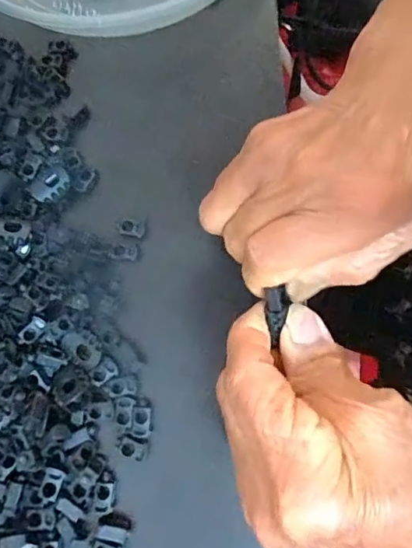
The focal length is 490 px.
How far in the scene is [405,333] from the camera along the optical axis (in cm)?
33.3

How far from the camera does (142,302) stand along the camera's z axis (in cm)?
26.5

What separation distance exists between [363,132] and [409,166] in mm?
21

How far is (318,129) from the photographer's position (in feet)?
0.606

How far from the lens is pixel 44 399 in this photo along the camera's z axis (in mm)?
241

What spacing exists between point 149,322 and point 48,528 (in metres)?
0.100

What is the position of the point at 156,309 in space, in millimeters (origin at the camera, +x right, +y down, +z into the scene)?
(-27, 16, 267)

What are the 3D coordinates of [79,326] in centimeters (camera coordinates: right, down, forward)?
(-6.3, 2.4, 25.3)

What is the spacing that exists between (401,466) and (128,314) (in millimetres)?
143

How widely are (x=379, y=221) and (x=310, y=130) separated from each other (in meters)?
0.045

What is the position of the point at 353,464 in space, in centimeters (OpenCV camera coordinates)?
(4.5, 5.6, 16.5)

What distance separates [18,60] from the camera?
0.274m

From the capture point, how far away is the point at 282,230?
0.183 metres

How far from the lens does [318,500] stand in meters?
0.159

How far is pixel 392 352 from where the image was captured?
345 mm

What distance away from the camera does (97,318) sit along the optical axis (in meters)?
0.257
